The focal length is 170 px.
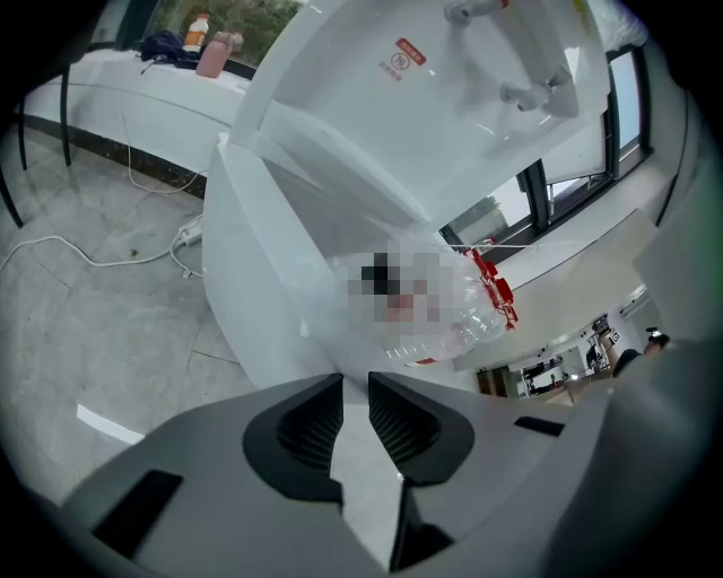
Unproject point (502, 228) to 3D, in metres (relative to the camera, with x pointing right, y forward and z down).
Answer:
(1.117, 1.080, -0.492)

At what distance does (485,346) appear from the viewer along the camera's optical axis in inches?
40.13

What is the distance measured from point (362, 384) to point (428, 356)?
455mm

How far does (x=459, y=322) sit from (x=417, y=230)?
1.032ft

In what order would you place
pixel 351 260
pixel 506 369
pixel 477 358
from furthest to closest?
1. pixel 506 369
2. pixel 477 358
3. pixel 351 260

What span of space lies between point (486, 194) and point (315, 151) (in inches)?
8.85

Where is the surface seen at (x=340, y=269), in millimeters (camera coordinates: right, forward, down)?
(-46, 394, -50)

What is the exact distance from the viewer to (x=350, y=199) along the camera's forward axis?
0.187 meters

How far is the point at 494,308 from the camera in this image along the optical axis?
391 millimetres

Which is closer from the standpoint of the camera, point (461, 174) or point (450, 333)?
point (461, 174)

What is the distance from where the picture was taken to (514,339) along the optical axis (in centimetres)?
88.4

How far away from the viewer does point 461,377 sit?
44.65 inches

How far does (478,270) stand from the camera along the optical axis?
0.448 metres

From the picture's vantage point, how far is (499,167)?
158mm

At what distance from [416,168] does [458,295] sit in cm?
35.3

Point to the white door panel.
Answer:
(266,271)

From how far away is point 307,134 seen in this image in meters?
0.119

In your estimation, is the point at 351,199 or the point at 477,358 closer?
the point at 351,199
